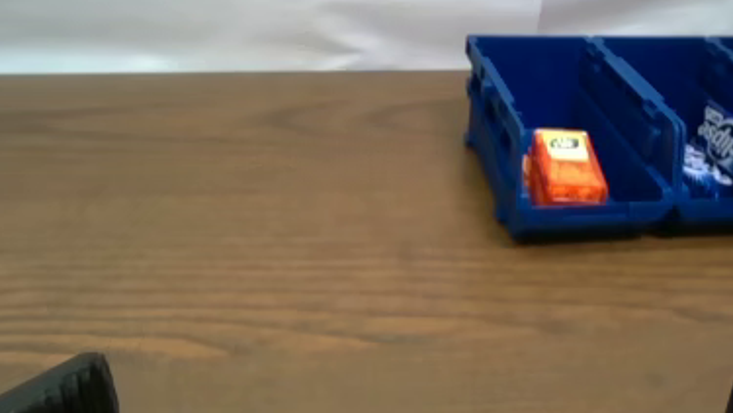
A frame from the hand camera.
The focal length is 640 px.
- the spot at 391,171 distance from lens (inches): 18.6
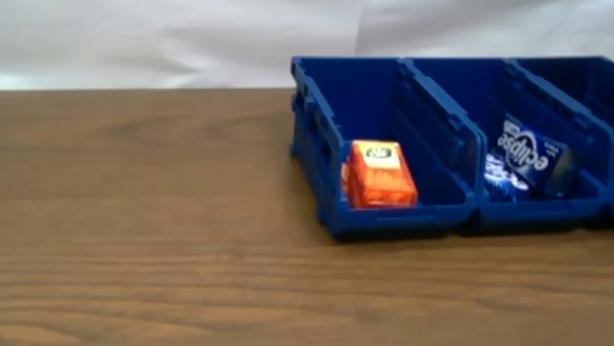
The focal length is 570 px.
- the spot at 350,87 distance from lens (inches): 19.3
